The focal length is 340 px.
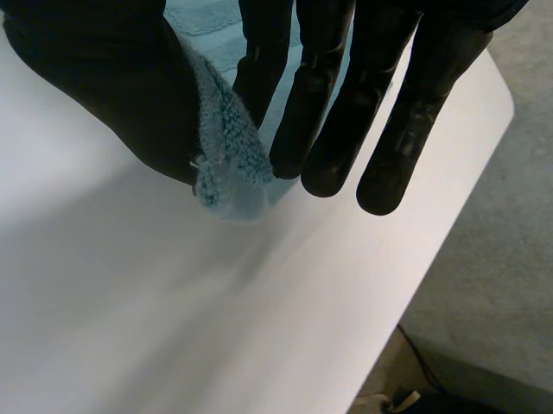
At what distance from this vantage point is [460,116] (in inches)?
19.66

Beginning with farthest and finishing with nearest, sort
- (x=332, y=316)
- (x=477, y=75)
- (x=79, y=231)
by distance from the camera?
(x=477, y=75) > (x=332, y=316) > (x=79, y=231)

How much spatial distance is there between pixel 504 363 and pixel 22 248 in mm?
1299

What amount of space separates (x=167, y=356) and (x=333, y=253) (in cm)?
16.4

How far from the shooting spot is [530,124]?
0.65 meters

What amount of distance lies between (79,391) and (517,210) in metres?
0.87

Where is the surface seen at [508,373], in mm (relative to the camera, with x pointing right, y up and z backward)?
(737, -531, -1058)

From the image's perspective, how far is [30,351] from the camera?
0.630 feet

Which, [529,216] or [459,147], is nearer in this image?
[459,147]

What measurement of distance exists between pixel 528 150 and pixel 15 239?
0.83 m

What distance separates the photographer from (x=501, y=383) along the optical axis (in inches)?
43.53

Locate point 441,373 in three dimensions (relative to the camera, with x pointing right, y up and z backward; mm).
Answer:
(640, -649, -1287)

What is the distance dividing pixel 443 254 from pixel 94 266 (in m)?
0.97

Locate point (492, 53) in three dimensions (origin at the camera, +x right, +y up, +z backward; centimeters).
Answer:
(40.5, 27.9, -62.5)

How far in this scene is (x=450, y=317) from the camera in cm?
108.5

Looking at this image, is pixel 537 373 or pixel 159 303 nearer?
pixel 159 303

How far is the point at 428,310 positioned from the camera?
1138 millimetres

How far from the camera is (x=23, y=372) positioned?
189mm

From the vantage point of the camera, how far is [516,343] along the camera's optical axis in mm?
971

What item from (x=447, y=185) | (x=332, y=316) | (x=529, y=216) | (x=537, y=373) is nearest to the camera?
(x=332, y=316)

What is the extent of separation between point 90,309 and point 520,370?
49.66 inches

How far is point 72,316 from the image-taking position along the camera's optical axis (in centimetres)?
20.4
